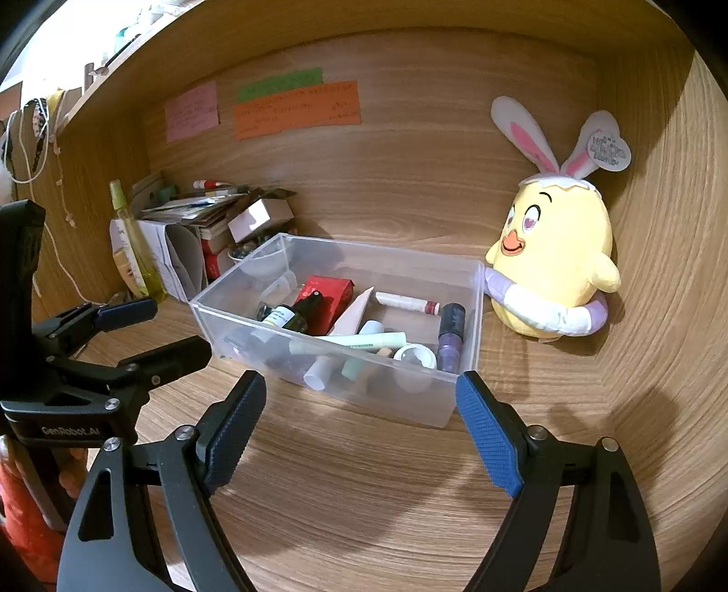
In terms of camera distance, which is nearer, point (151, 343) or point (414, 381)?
point (414, 381)

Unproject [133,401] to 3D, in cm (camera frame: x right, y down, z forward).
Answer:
(-9.0, 4.0, 8.1)

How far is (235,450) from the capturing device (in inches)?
3.05

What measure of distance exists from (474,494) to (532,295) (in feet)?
0.56

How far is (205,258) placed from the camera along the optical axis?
388mm

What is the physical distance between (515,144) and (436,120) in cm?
10.3

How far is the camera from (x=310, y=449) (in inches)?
8.03

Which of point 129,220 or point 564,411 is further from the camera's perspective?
point 129,220

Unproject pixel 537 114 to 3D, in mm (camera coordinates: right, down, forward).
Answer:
(220, -232, 236)

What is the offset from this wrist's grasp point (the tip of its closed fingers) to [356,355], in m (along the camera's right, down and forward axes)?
(-0.003, -0.001, 0.059)

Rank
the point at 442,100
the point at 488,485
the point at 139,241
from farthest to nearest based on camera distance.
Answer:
the point at 139,241 > the point at 442,100 > the point at 488,485

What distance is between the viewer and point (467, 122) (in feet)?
0.91

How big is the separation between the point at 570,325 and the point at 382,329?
7.43 inches

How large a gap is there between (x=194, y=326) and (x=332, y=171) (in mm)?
292

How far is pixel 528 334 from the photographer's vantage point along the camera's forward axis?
0.827ft

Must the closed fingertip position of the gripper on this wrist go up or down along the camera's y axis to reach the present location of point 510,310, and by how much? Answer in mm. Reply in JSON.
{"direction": "up", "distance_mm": 29}

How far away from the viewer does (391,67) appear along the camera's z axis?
0.26m

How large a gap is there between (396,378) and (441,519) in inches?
4.44

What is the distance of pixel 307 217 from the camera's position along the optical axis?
0.42m

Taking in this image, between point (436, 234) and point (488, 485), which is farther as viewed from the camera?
point (436, 234)

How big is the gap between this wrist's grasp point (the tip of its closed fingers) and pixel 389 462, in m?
0.11

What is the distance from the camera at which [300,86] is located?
0.30 meters

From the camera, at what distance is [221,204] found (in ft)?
1.14

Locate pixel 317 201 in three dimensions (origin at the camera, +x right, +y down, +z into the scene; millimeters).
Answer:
(-62, -153, 404)

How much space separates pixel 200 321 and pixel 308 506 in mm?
199

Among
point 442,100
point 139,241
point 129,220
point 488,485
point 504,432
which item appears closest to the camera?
point 504,432

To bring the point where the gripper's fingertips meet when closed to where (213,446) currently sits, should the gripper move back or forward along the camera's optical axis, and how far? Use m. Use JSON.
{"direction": "back", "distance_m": 0.062}
